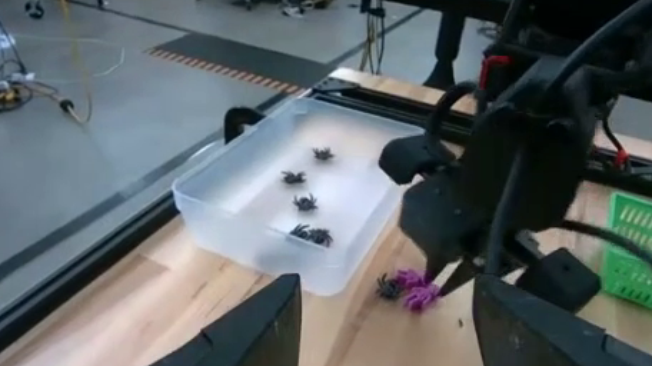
[INFO] required lateral move for the small black plastic spider near <306, 203>: left
[INFO] the tiny black spider near <389, 289> distance from fingertips: 32.8 cm
[INFO] the small black plastic spider near <306, 203> camera distance: 52.2 cm
